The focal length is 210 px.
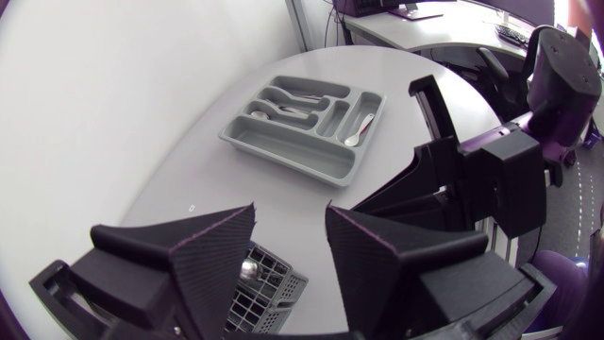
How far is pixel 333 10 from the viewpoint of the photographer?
46.99 inches

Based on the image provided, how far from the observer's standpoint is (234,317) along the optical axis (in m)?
0.20

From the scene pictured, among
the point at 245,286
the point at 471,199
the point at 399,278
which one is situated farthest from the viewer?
the point at 245,286

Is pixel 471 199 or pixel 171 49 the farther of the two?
pixel 171 49

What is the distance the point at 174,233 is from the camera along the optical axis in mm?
51

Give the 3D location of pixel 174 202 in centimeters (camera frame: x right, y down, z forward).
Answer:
(-32.7, 13.3, 51.3)

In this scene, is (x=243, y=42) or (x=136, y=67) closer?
(x=136, y=67)

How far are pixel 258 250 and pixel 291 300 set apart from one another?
0.10 meters

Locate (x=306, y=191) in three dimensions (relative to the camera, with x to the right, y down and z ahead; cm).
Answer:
(2.7, 7.6, 43.3)

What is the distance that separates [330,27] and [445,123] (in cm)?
141.8

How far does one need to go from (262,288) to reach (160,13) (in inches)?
31.15

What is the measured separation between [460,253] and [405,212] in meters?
0.11

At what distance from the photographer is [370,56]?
703 mm

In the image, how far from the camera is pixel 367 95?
20.64 inches

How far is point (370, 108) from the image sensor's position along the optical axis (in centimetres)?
52.8

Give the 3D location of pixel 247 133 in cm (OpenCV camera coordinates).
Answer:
(-12.8, -5.7, 59.3)

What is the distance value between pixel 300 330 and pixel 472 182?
0.33 m

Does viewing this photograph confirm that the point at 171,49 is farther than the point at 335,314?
Yes

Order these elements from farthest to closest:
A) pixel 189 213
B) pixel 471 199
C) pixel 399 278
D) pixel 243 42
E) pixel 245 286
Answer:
pixel 243 42, pixel 189 213, pixel 245 286, pixel 471 199, pixel 399 278

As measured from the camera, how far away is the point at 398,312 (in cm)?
4.1

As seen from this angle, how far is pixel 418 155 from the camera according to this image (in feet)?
0.39

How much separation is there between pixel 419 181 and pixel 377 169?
31.3 centimetres

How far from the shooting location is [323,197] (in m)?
0.41
